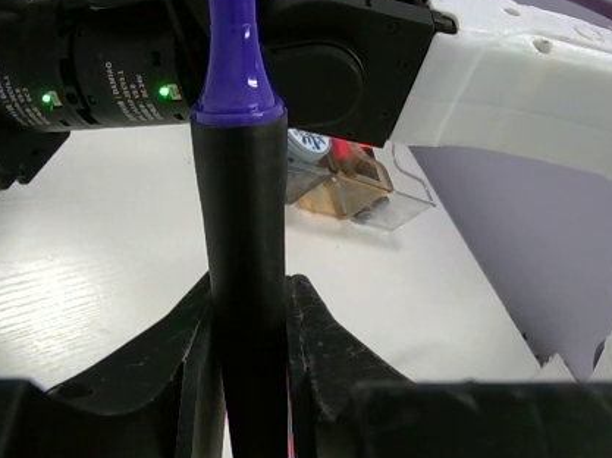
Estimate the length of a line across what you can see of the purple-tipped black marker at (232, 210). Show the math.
Real size: about 1.4 cm
Opposite edges: (203, 210), (283, 210)
Size in pixels = 283 - 203 = 80 px
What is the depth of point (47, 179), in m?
0.390
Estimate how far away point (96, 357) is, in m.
0.349
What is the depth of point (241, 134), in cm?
8.8
